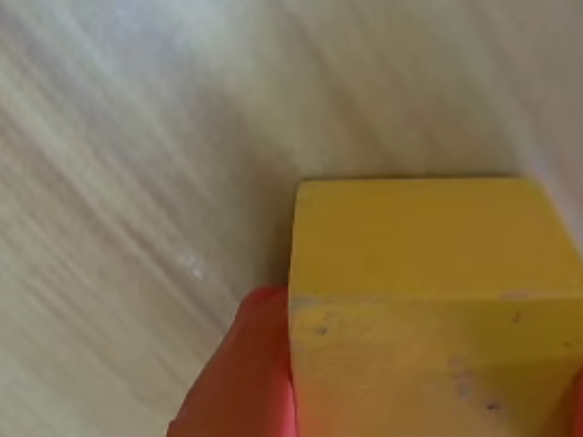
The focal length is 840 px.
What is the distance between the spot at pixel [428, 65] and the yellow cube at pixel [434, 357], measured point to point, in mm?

My estimate is 46 millimetres.

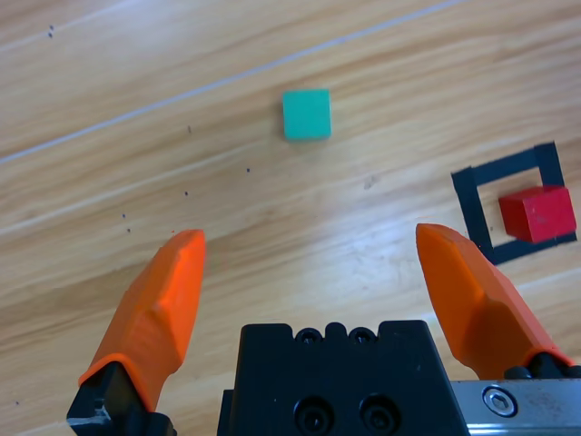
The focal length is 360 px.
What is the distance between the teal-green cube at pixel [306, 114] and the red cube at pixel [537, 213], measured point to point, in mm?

My estimate is 220 millimetres.

